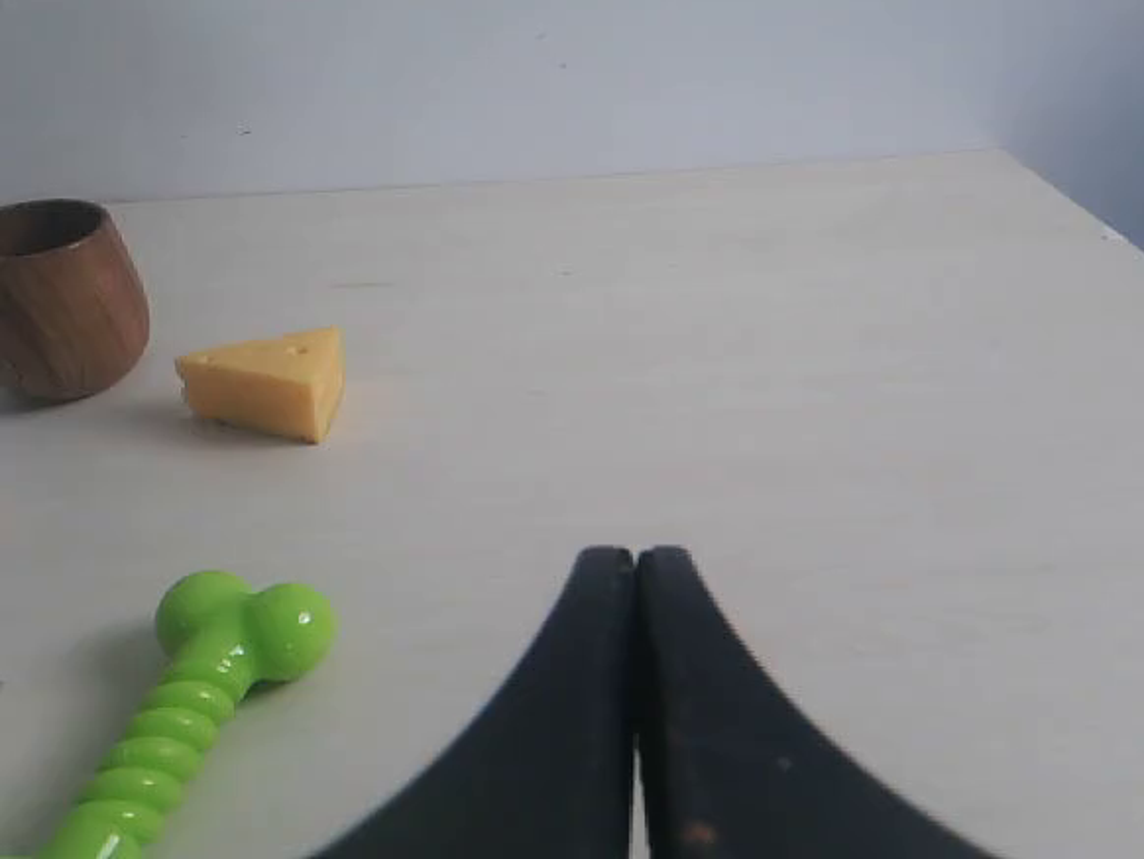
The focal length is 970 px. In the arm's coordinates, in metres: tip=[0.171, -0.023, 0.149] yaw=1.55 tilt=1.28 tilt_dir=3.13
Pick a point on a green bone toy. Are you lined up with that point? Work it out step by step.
Green bone toy: pixel (187, 692)
Where the gripper would land, going straight down: below the image
Error right in the image ≈ -0.128 m
Error up in the image ≈ 0.093 m
Image right, in the arm's axes = (cos(yaw), sin(yaw)) = (cos(1.55), sin(1.55)) = (0.021, 1.000)
Image up, in the arm's axes = (-sin(yaw), cos(yaw)) = (-1.000, 0.021)
Move = error right × image right + error up × image up = -0.128 × (0.021, 1.000) + 0.093 × (-1.000, 0.021) = (-0.096, -0.126) m
Target = tip + move = (0.171, -0.023) + (-0.096, -0.126) = (0.075, -0.149) m
Distance to move = √((-0.096)² + (-0.126)²) = 0.158 m
Lined up (within 0.02 m)? 0.158 ≥ 0.02, so no
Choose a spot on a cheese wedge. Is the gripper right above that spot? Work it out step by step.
Cheese wedge: pixel (268, 382)
Where the gripper would land, going straight down: below the image
Error right in the image ≈ -0.152 m
Error up in the image ≈ 0.249 m
Image right, in the arm's axes = (cos(yaw), sin(yaw)) = (cos(1.55), sin(1.55)) = (0.021, 1.000)
Image up, in the arm's axes = (-sin(yaw), cos(yaw)) = (-1.000, 0.021)
Move = error right × image right + error up × image up = -0.152 × (0.021, 1.000) + 0.249 × (-1.000, 0.021) = (-0.252, -0.147) m
Target = tip + move = (0.171, -0.023) + (-0.252, -0.147) = (-0.081, -0.170) m
Distance to move = √((-0.252)² + (-0.147)²) = 0.292 m
Lined up (within 0.02 m)? 0.292 ≥ 0.02, so no
